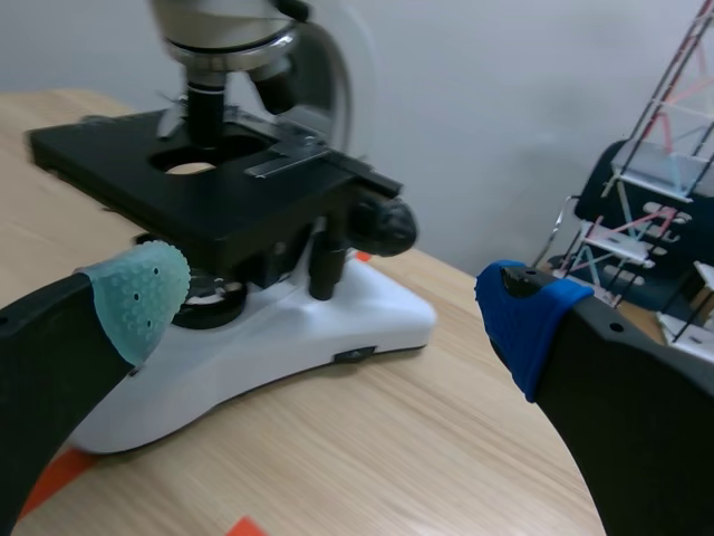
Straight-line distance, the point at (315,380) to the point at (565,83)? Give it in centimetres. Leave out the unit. 121.4
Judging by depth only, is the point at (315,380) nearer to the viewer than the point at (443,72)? Yep.
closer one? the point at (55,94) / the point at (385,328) point at (385,328)
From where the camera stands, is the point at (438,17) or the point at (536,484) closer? point at (536,484)
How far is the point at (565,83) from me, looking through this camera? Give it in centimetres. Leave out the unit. 122.4
